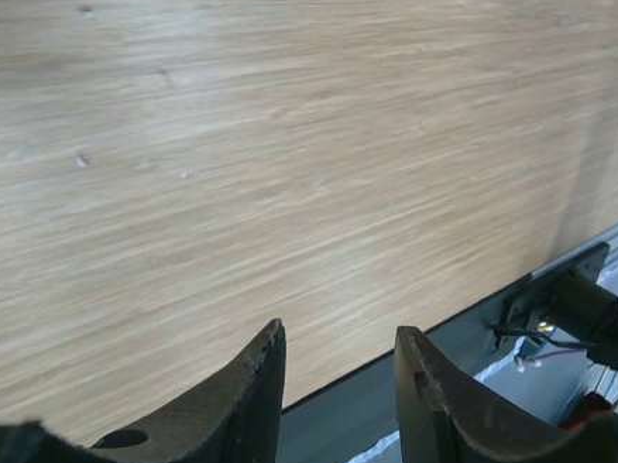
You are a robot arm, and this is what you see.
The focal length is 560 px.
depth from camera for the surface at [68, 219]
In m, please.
0.232 m.
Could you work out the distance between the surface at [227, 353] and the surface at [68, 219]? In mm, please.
131 mm.
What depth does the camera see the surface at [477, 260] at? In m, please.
0.464 m.
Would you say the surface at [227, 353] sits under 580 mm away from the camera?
Yes.
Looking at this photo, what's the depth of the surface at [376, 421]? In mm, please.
474 mm.
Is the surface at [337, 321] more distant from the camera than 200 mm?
Yes.
